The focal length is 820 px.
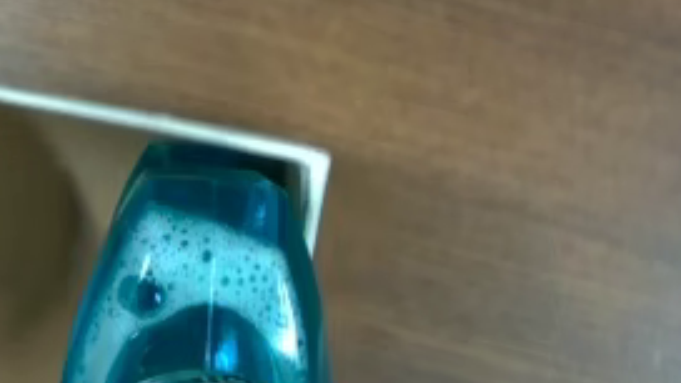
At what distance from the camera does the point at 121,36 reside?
0.239 m

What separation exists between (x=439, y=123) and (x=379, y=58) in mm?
27

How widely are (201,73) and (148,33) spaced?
0.79 inches

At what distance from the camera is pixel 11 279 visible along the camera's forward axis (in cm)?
24.0

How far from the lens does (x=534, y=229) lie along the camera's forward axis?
259 mm

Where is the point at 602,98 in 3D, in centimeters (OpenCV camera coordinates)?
(7.8, -2.8, 25.7)

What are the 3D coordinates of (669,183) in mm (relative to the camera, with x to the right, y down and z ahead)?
(98, -3, 262)

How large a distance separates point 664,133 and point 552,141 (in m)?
0.034

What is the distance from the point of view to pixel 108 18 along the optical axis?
0.238 meters

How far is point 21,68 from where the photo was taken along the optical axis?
0.775 feet

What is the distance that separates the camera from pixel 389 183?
253 millimetres

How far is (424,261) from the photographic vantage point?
256mm

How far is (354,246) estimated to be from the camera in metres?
0.253

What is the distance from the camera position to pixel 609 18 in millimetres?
255

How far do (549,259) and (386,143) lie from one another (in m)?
0.061

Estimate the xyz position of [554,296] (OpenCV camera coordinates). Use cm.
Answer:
(6.4, 3.2, 26.2)
